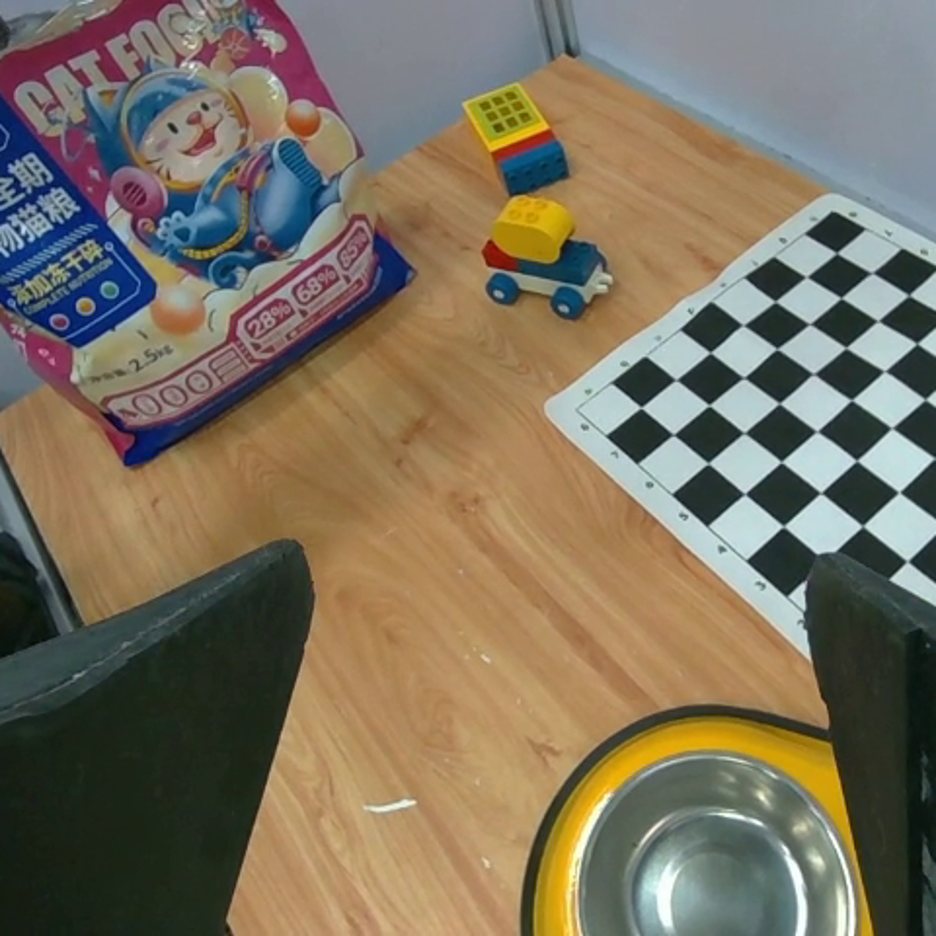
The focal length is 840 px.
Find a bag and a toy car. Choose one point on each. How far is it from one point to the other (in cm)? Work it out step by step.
Bag: pixel (112, 176), depth ≈ 57.2 cm
Toy car: pixel (546, 264), depth ≈ 68.5 cm
Gap across the image ≈ 29.7 cm
Depth gap = 68.5 − 57.2 = 11.3 cm
Straight-line distance = √(gap across the image² + depth gap²) = √(29.7² + 11.3²) = 31.8 cm
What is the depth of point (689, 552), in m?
0.57
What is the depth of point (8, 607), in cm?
59.3
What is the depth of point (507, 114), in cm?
84.3
